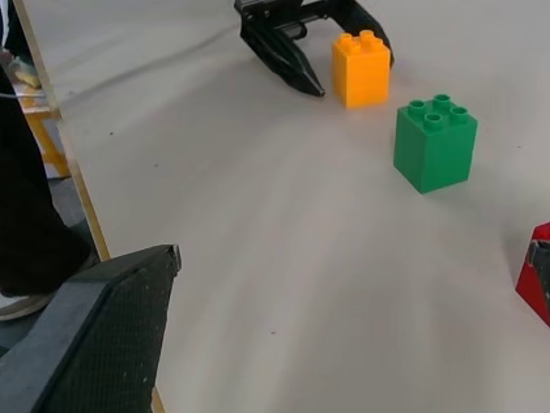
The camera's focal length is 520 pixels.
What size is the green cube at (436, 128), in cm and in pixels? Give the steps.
Real span ≈ 5.4 cm
Opposite edges: (431, 189), (439, 94)
Span in the image = √((439 - 431)² + (189 - 94)²) = 95 px
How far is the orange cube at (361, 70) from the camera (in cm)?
34.9
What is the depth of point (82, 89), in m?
0.384
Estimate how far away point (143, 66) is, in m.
0.414
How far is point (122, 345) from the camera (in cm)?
7.5
